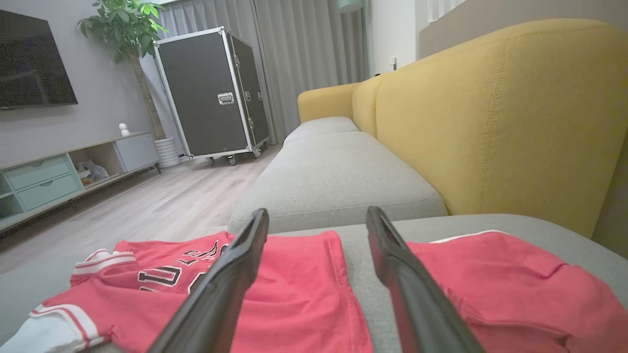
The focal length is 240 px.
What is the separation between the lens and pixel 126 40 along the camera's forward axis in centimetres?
250.8

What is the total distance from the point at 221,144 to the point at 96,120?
1250mm

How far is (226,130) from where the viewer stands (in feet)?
8.19

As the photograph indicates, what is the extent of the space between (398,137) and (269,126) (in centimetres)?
278.9

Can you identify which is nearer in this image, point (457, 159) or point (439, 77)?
point (457, 159)

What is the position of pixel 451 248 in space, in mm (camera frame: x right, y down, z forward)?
(146, 56, 255)

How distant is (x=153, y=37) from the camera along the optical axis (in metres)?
2.56

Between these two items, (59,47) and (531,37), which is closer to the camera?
(531,37)

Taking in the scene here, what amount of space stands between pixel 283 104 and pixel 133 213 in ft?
7.82

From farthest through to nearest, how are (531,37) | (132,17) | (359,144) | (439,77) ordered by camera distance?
1. (132,17)
2. (359,144)
3. (439,77)
4. (531,37)

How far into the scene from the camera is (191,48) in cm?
222.1

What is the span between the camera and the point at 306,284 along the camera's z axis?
0.26m

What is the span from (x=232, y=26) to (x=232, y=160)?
74.45 inches

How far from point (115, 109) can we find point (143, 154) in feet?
2.14

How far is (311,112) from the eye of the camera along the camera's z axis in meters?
2.67

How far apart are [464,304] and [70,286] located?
0.51 metres

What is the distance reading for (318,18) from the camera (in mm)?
3043

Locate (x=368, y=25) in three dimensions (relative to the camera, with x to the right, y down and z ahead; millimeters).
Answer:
(650, -2064, 2877)

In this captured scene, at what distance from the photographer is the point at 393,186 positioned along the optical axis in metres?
0.61

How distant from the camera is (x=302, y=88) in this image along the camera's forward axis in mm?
3335

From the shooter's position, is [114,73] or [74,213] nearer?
[74,213]

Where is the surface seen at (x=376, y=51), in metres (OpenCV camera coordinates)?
(0.688, -1.605, 2.652)

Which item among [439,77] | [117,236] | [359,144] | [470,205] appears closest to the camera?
[470,205]
